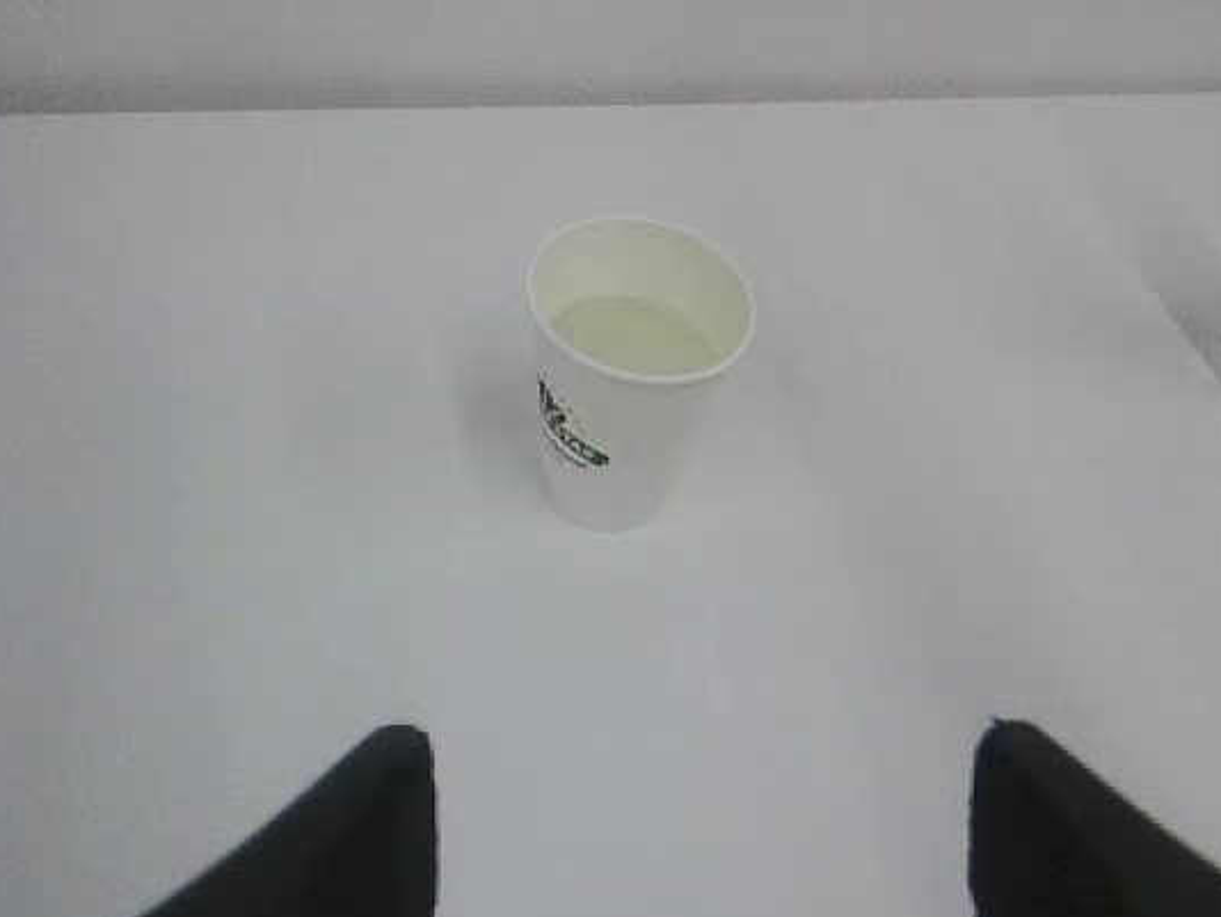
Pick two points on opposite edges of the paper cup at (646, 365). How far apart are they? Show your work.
True size ~ 12.0 cm
Opposite edges: (634, 218), (658, 507)
Size in pixels = sqrt((658 - 634)**2 + (507 - 218)**2) = 290 px
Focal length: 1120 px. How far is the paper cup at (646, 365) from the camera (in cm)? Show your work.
Depth = focal length * true size / size in pixels = 1120 * 12.0 / 290 = 46.3 cm
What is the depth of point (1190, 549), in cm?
54.1
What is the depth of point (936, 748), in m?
0.453
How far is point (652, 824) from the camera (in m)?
0.414
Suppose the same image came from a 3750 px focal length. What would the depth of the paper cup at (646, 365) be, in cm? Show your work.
Depth = focal length * true size / size in pixels = 3750 * 12.0 / 290 = 155.2 cm
